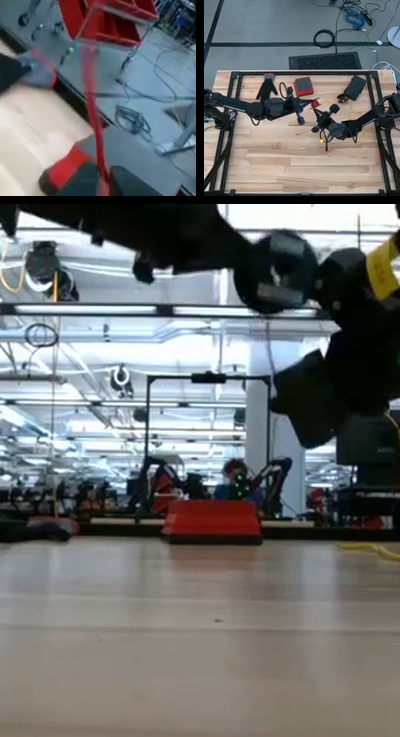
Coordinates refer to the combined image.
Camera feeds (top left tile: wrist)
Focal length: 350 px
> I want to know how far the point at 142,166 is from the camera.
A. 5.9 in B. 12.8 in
B
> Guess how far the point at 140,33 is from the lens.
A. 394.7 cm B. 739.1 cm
A
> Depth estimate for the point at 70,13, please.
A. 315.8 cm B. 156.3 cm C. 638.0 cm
A
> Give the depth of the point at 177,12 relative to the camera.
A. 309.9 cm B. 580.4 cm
B
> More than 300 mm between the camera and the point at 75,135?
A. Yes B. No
A
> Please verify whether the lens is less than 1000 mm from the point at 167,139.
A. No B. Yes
A
